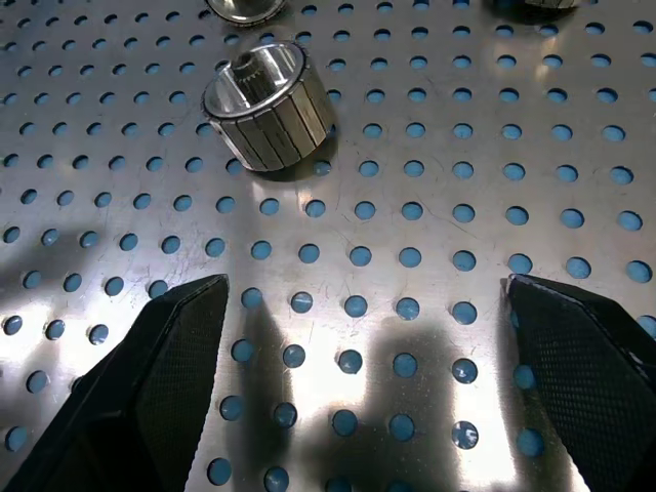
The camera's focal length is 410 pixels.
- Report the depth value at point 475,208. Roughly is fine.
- 119 mm.
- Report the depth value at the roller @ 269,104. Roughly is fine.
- 114 mm.
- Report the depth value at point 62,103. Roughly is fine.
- 170 mm.
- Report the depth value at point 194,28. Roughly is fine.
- 177 mm.
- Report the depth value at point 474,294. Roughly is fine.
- 109 mm.
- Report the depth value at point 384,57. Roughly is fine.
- 150 mm.
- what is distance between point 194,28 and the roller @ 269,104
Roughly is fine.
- 93 mm.
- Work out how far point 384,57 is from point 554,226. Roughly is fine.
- 85 mm.
